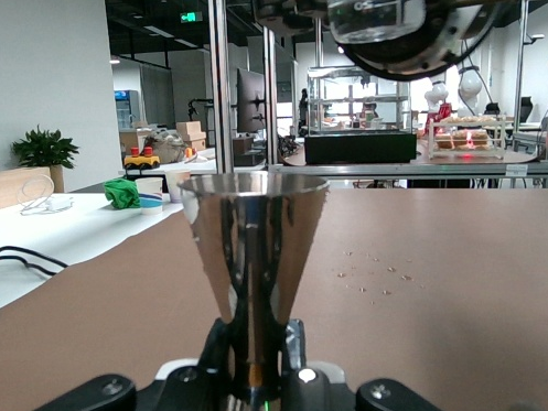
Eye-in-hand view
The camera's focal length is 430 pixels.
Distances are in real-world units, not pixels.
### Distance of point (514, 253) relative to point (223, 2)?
I'd say 0.979 m.

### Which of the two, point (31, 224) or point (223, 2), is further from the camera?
It's point (223, 2).

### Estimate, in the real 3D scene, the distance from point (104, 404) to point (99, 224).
It's about 0.942 m.

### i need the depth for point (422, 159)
Maybe 1.981 m.

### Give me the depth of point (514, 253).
It's about 0.644 m away.

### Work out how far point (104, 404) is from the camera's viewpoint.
Maybe 0.106 m.

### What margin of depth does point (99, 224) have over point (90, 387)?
That's about 0.866 m.

